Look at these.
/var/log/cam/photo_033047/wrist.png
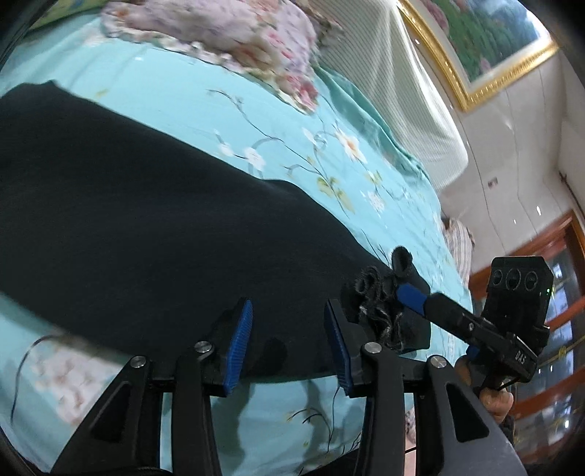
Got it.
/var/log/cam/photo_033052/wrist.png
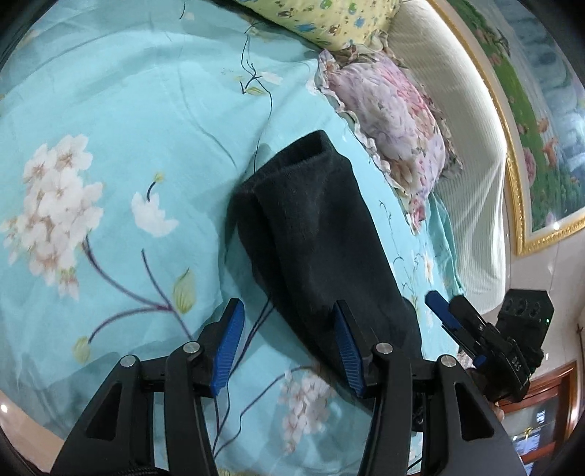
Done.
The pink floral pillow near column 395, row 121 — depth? 37.1 cm
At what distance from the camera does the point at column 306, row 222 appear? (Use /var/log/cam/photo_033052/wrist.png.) 11.2 cm
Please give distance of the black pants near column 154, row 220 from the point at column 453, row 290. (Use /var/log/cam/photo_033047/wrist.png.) 74.1 cm
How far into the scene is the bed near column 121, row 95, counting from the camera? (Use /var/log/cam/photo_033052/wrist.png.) 8.0 cm
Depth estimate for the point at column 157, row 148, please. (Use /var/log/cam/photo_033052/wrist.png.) 10.1 cm
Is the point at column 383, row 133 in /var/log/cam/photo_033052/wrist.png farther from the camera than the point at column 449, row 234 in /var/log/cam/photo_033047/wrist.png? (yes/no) No
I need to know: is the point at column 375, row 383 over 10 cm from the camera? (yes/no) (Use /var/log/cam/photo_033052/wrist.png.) No
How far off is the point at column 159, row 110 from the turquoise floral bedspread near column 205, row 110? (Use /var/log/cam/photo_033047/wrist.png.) 5.7 cm
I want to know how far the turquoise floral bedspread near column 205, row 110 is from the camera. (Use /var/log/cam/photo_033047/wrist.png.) 20.9 cm
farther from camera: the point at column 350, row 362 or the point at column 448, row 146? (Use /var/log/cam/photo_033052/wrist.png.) The point at column 448, row 146
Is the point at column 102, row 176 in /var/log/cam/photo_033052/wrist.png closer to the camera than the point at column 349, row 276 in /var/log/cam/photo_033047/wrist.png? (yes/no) Yes
